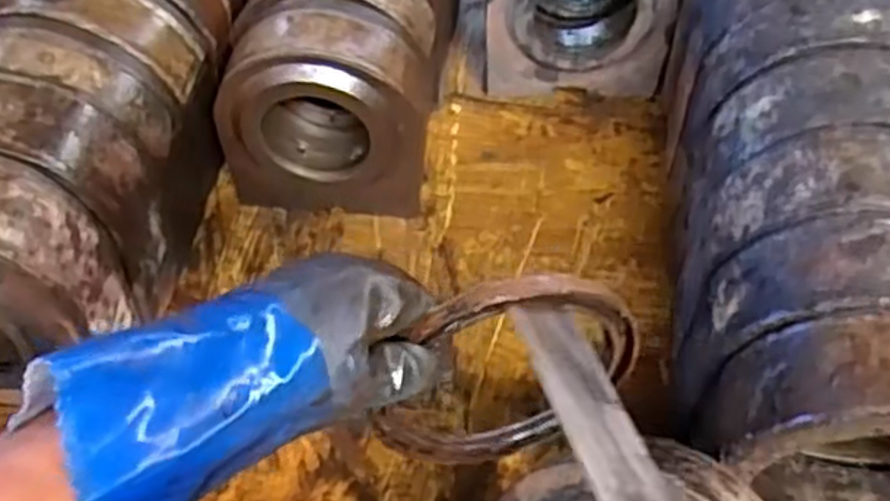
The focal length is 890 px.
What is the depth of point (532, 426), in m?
0.498
